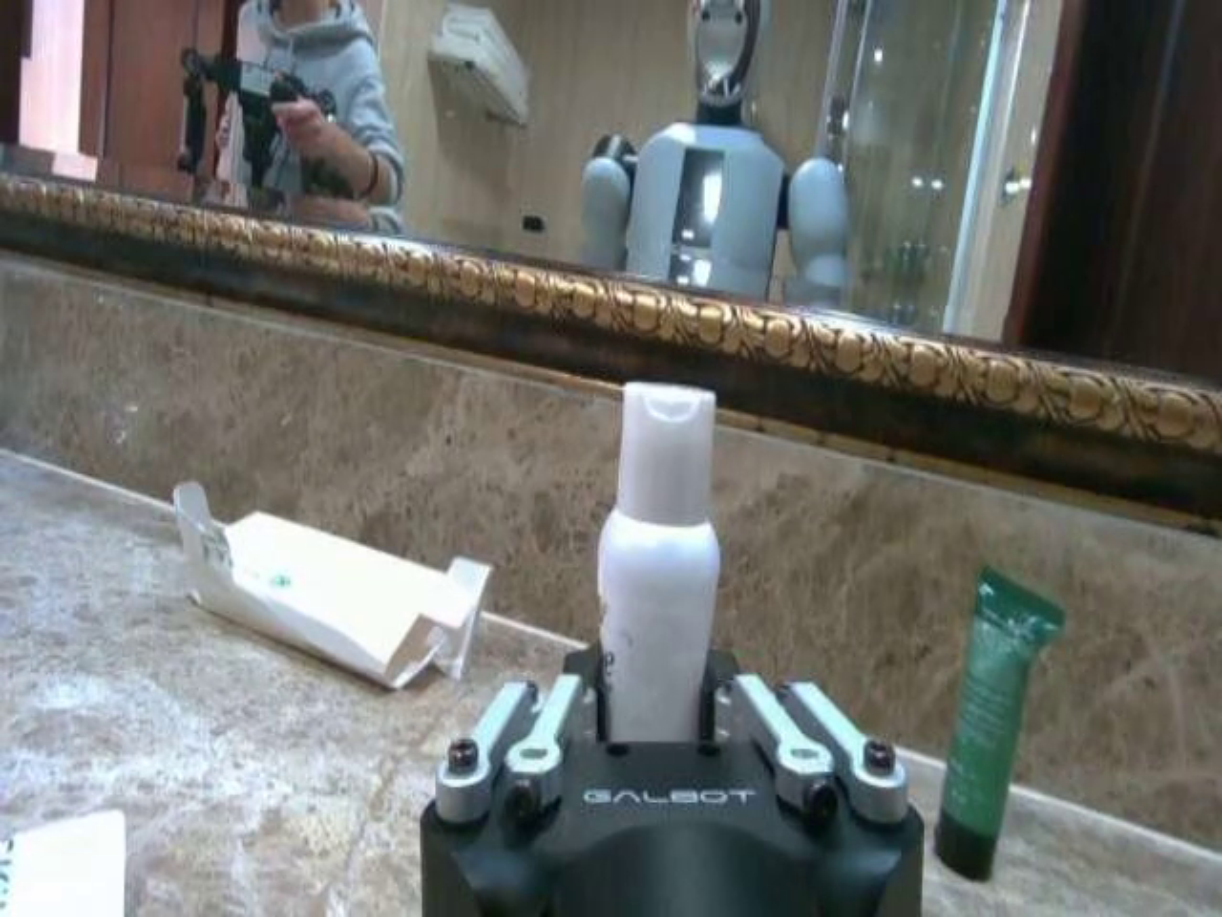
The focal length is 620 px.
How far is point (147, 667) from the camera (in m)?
0.293
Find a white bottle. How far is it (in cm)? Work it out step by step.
Location: (655, 575)
Endpoints: (598, 562), (720, 562)
Size in pixels = 720 - 598 = 122 px
True size: about 3.6 cm
Depth = focal length * true size / size in pixels = 620 * 3.6 / 122 = 18.3 cm
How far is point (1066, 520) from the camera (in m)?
0.336
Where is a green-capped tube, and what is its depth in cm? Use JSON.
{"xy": [993, 723], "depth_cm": 26.8}
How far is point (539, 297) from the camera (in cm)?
39.1
